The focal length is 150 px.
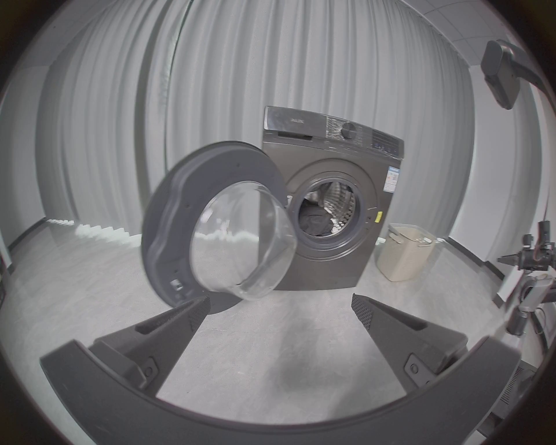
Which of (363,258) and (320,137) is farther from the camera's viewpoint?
(363,258)

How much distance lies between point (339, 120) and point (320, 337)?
0.87 meters

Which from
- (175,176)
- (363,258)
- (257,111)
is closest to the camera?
(175,176)

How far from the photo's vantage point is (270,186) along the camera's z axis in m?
0.40

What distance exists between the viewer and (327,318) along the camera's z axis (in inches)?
25.12

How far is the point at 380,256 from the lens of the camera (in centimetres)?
97.1

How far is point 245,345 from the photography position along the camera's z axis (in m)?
0.49

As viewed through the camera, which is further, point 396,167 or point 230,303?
point 396,167

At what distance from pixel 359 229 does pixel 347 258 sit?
166 millimetres

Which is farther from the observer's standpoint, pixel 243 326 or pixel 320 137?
pixel 243 326

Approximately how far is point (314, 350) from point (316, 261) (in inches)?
15.64

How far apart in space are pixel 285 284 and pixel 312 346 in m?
0.33

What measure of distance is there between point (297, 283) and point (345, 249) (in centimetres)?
30.0

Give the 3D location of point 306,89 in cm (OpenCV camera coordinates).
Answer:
(20.2, -91.1, 80.8)

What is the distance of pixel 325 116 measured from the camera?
433 mm

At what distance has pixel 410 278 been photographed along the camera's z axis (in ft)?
2.83

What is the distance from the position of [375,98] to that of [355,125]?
0.82 meters

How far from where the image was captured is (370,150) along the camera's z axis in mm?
475

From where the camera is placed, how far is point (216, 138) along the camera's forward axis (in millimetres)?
910

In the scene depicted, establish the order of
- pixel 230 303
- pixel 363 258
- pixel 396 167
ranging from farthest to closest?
1. pixel 363 258
2. pixel 396 167
3. pixel 230 303

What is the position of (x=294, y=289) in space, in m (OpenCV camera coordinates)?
(0.096, 0.364, 0.771)

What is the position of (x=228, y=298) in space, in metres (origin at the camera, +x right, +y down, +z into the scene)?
(-0.136, 0.215, 0.385)

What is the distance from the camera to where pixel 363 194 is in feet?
1.86
